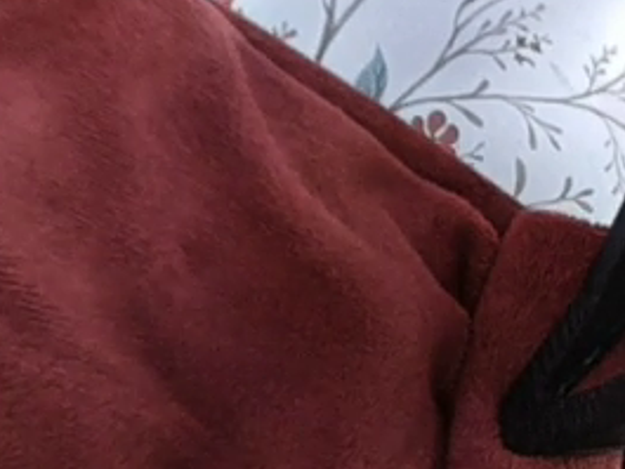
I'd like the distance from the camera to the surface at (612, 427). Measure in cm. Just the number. 13.6
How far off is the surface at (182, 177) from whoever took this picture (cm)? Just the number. 17.1
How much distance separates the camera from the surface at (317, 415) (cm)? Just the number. 16.8
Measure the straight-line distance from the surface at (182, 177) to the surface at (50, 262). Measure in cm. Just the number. 3.4
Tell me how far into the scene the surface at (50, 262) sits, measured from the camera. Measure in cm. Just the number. 15.7
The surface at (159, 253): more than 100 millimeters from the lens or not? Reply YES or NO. YES.
